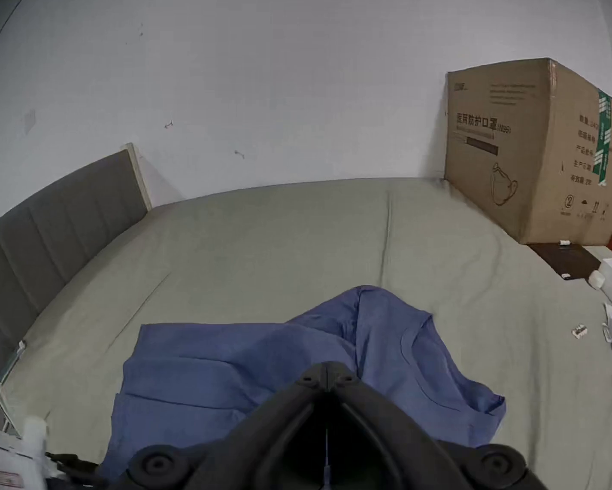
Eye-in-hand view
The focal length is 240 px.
From the look of it, the point at (256, 266) is 53cm from the camera.
The depth at the point at (138, 341) is 36cm.
Checking the point at (401, 195) against the point at (172, 375), the farther from the camera turns out to be the point at (401, 195).
Relative to the camera, the point at (409, 329) sits at a depth of 32cm.
The estimated depth of the point at (145, 305) from the camera is 45cm.
